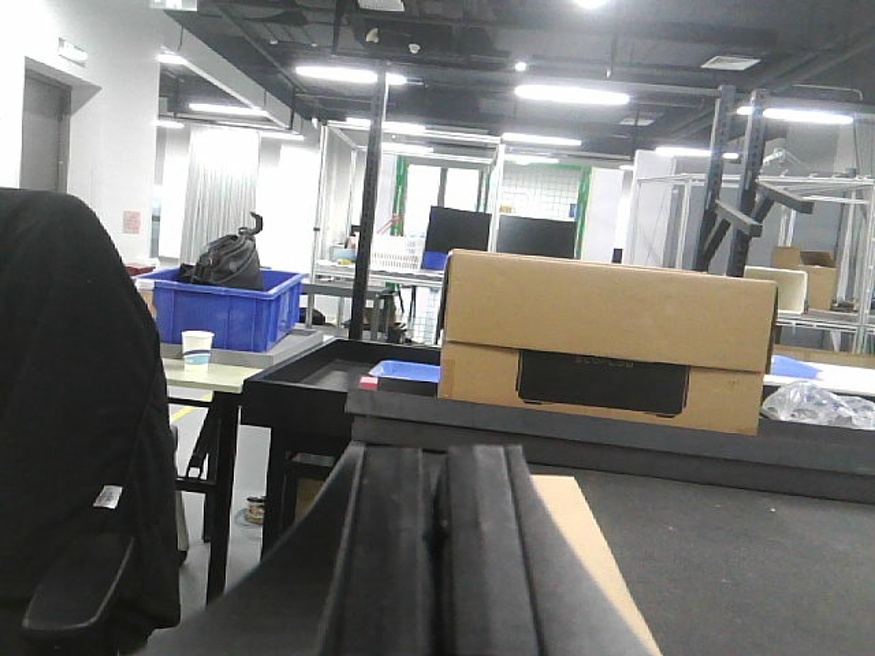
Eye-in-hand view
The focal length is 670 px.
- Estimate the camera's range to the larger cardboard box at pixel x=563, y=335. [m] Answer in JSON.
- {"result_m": 0.98}
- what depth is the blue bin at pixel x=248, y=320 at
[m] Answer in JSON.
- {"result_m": 1.66}
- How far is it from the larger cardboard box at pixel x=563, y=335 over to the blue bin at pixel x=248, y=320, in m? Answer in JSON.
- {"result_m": 0.93}
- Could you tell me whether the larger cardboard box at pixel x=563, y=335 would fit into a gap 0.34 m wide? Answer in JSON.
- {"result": true}
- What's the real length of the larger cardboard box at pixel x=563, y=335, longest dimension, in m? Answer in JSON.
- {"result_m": 0.47}
